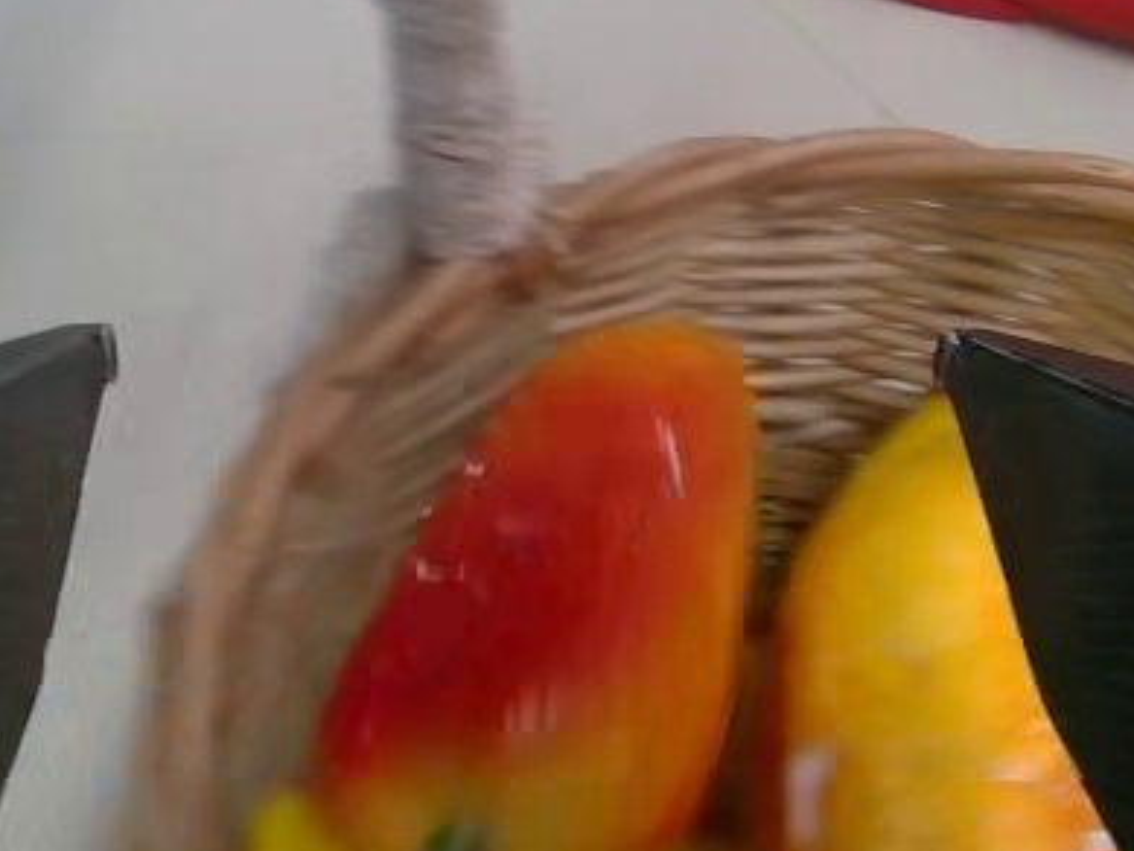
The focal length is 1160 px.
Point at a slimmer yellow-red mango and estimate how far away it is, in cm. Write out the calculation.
Location: (526, 715)
Opposite edges: (417, 536), (727, 712)
Apparent span = √((727 - 417)² + (712 - 536)²) = 356 px
Physical span ≈ 5.0 cm
Depth = focal length · physical span / apparent span = 1160 · 5.0 / 356 = 16.3 cm
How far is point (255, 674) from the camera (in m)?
0.15
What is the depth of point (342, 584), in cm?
17.4
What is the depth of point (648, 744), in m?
0.15
